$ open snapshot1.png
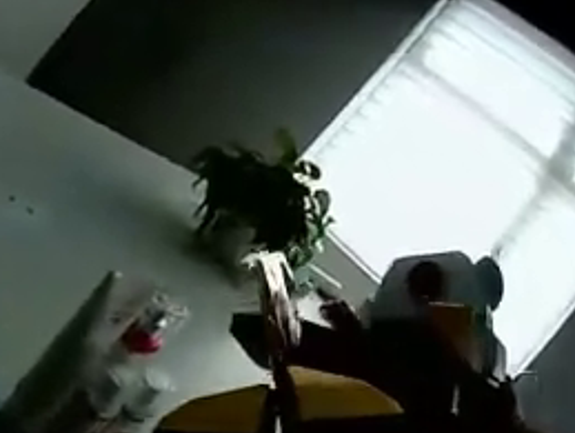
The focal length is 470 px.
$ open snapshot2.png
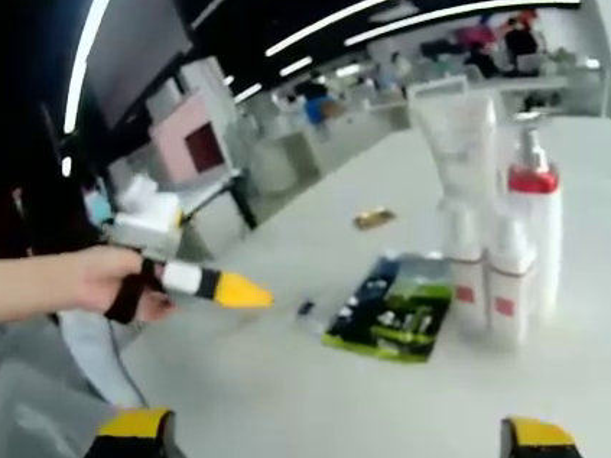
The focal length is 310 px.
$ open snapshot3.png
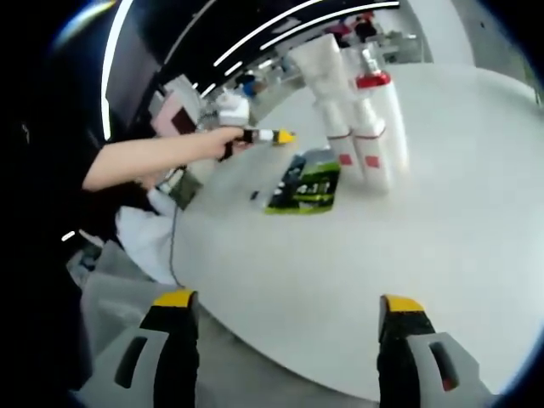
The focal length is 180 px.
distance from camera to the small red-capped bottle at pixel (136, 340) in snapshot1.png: 0.35 metres.
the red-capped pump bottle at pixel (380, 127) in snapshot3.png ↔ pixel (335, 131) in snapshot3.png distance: 0.05 metres.
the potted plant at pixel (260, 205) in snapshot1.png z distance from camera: 1.13 metres.
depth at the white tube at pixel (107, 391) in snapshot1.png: 0.30 metres.
